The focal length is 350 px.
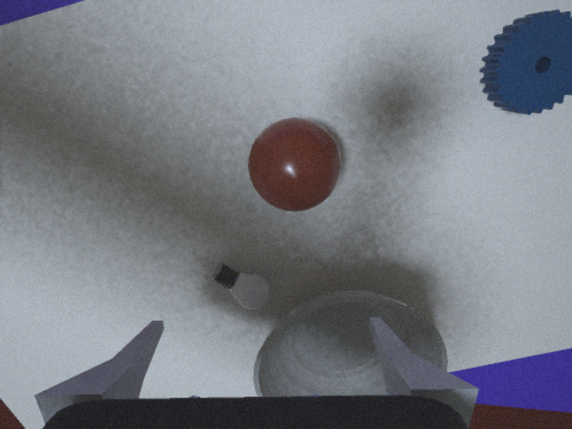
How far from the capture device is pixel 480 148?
18.2 cm

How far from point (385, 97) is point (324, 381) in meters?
0.183

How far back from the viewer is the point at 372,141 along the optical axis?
17.9 cm

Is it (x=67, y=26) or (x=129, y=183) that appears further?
(x=129, y=183)

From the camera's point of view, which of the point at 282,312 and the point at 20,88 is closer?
the point at 20,88

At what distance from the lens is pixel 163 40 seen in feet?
0.520

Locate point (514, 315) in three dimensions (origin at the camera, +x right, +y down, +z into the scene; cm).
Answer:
(14.9, 6.6, 22.8)

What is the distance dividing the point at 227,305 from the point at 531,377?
0.740 ft

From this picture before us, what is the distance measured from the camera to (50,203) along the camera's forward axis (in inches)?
7.42

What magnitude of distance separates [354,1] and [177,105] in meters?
0.095

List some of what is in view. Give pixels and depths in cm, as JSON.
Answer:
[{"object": "ball", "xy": [294, 164], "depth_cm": 14.0}, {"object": "bowl", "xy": [339, 345], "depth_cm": 22.8}, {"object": "gear", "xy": [520, 57], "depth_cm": 15.4}, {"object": "bulb", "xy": [242, 286], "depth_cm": 19.4}]

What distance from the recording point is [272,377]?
21.3 cm

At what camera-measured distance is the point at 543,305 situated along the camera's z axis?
0.225m

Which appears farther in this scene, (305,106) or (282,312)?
(282,312)

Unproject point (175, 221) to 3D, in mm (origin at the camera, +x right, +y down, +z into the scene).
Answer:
(-62, 4, 195)

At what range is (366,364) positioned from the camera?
0.235m

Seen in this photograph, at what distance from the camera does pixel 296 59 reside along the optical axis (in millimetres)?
163

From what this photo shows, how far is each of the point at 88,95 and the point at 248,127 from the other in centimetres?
7.7
